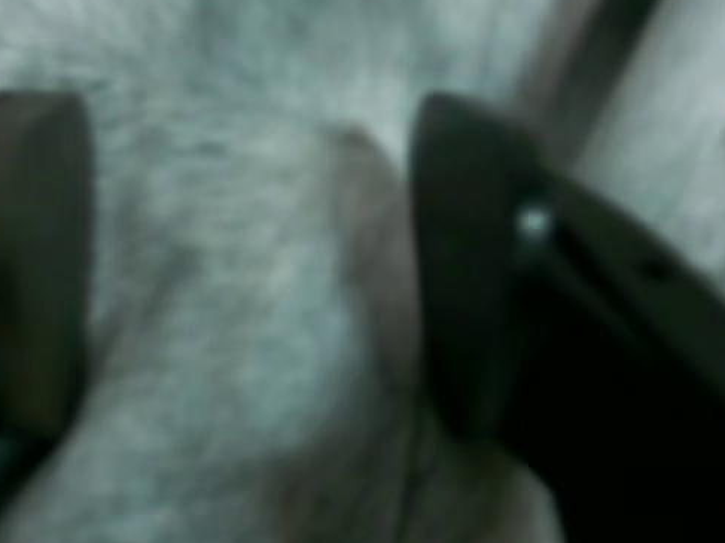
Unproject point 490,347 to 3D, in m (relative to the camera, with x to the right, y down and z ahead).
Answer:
(0.013, 0.008, 0.092)

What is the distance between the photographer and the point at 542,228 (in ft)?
0.283

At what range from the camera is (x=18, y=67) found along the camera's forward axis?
109 millimetres

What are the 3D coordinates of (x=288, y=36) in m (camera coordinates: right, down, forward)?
(-0.011, -0.036, 0.121)

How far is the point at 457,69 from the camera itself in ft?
0.416

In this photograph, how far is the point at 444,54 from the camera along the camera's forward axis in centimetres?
12.6

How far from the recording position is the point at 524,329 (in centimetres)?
8.9

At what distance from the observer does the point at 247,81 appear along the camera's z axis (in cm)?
11.9

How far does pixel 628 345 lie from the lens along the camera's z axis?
0.075 meters

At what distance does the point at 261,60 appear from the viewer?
119 mm

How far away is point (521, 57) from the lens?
130 millimetres
